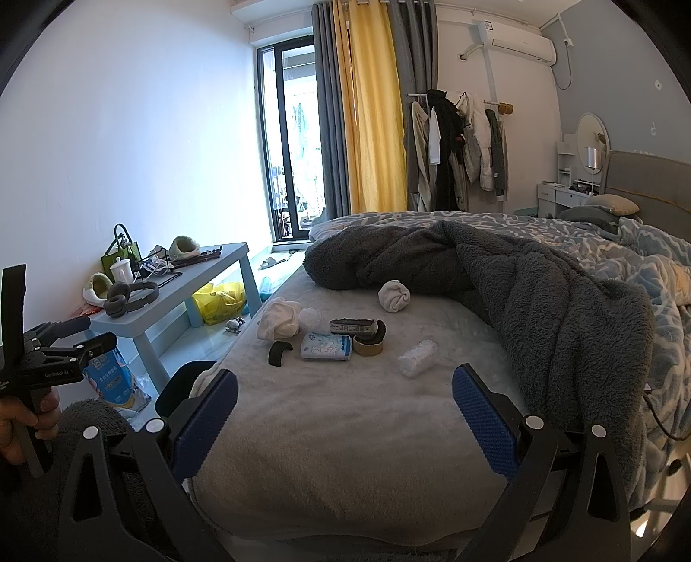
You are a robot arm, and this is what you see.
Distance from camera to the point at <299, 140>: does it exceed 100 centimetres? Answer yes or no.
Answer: Yes.
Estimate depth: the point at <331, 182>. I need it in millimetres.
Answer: Around 2092 millimetres.
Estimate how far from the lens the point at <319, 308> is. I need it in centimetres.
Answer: Estimated at 55 centimetres.
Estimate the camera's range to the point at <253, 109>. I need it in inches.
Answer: Roughly 79 inches from the viewpoint.
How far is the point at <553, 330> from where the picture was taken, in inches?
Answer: I'd say 9 inches.
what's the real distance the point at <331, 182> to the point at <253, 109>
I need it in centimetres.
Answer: roughly 115 centimetres
